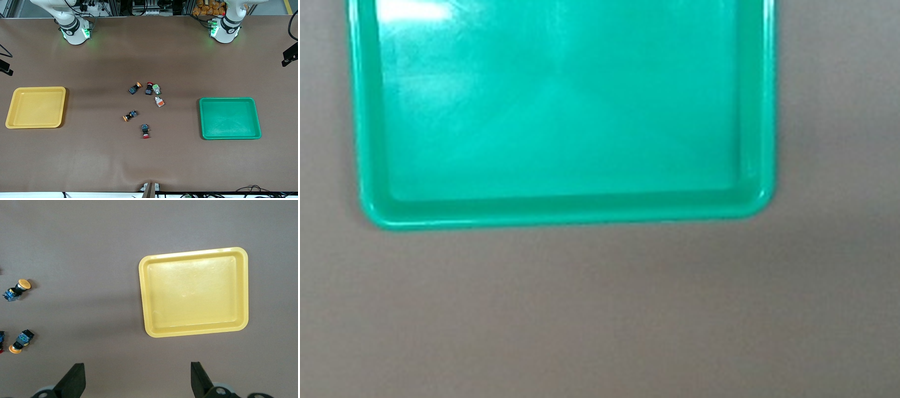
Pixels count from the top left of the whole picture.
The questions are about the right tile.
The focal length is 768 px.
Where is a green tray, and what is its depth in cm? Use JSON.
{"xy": [558, 49], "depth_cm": 62.8}
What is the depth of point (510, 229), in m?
0.653
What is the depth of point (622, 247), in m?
0.652
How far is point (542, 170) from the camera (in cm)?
64.4
